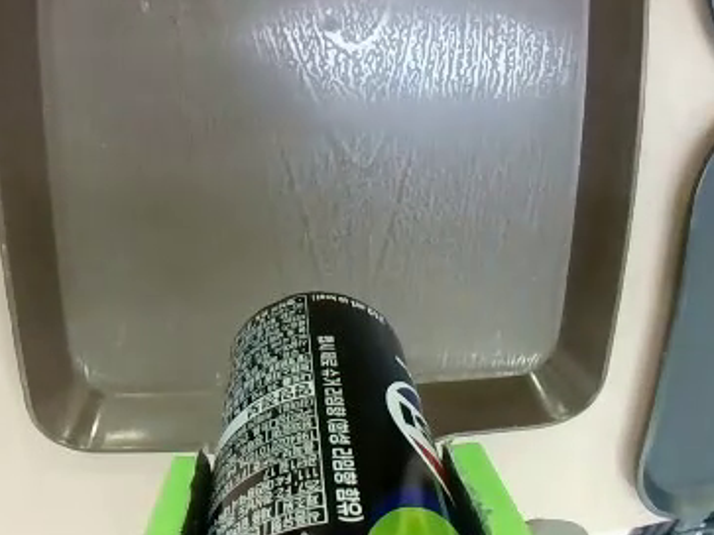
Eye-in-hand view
Prompt: Identify the one closer to the camera: the point at [697, 480] or the point at [484, 85].
Response: point at [484, 85]

Prompt: depth of the point at [321, 170]
I need it in mm.
Response: 318

Prompt: Which one is closer to the lens, the point at [288, 115] or the point at [510, 396], in this image?
Response: point at [288, 115]

